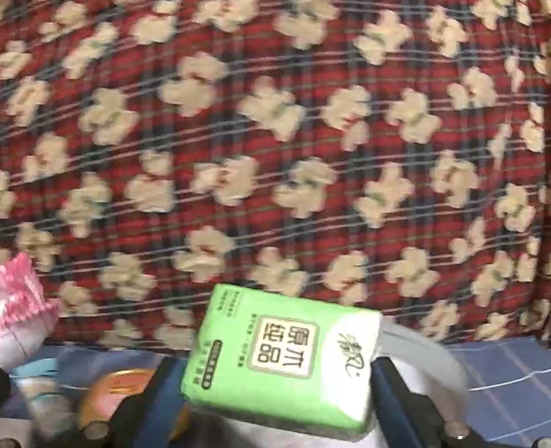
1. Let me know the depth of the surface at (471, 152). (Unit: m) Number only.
0.406
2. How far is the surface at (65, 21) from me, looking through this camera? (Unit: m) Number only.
0.354
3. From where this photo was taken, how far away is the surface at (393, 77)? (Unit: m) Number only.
0.393
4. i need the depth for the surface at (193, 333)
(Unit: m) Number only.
0.453
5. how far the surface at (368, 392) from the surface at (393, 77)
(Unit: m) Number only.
0.402
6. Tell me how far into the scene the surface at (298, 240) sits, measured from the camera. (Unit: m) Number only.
0.433
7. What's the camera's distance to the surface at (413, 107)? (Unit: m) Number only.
0.406
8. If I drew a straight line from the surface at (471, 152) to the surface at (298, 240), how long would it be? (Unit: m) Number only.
0.270
